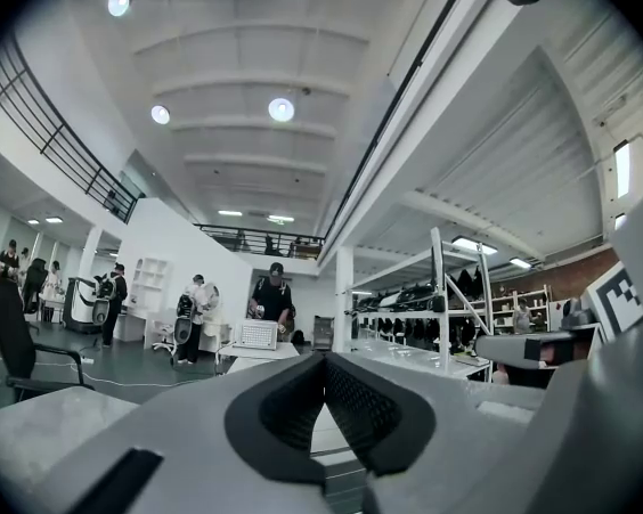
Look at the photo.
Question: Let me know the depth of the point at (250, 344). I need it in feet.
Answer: 4.6 ft

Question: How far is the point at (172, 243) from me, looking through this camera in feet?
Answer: 10.0 ft

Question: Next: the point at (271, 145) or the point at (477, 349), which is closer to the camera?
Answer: the point at (477, 349)

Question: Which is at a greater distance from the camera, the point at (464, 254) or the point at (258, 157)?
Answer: the point at (258, 157)

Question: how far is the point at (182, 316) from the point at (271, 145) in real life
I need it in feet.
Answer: 15.3 ft

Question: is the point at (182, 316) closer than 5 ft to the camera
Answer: no

